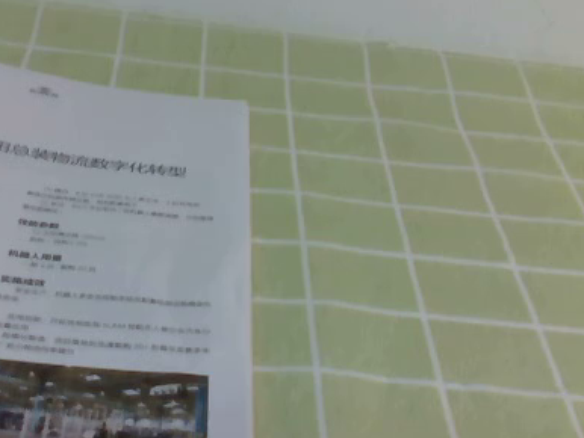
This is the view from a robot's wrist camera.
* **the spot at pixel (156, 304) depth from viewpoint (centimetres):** 35.1
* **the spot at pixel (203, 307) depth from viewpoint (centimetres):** 35.4
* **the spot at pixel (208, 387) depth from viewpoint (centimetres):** 32.1
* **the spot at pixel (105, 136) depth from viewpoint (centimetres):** 43.6
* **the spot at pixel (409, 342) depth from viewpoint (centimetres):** 36.2
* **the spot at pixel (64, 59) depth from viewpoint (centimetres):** 48.6
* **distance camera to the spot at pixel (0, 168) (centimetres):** 40.0
